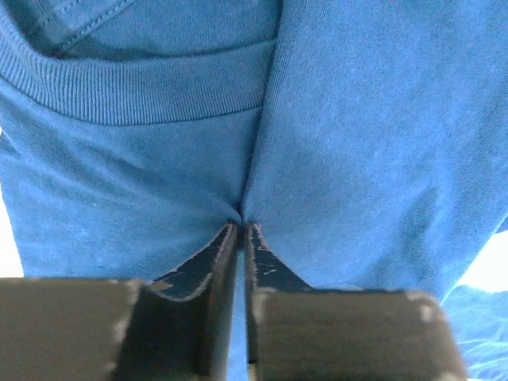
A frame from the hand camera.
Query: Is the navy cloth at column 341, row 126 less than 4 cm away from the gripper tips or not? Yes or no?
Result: No.
